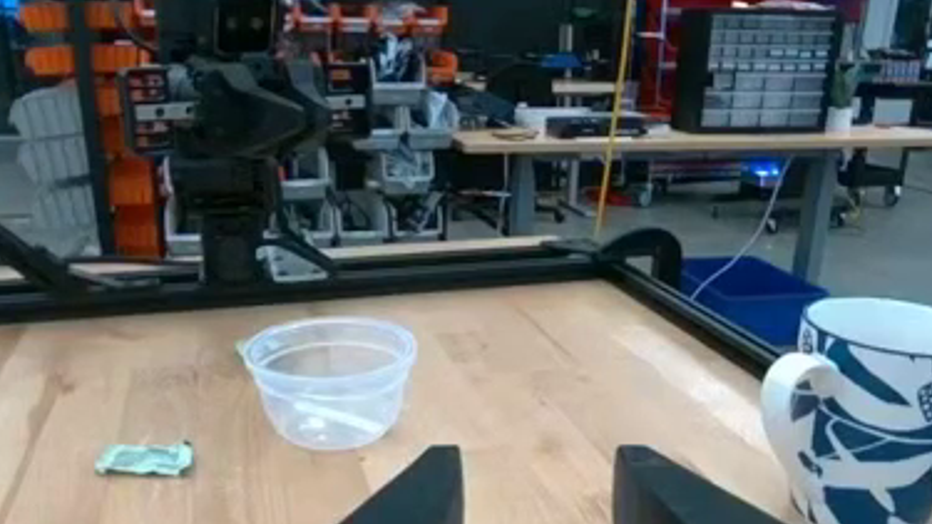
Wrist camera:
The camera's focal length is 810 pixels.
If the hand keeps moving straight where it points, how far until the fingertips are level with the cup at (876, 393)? About 23.7 cm, forward only.
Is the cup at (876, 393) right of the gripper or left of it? Right, that's it.
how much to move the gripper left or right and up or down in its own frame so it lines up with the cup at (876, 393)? Go 17.9 cm right and 9.5 cm down.
